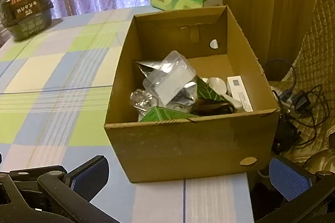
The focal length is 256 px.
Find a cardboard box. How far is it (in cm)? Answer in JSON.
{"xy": [187, 143], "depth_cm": 31.4}
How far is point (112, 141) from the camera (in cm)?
30.6
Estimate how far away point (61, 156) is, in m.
0.420
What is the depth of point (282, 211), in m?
0.065
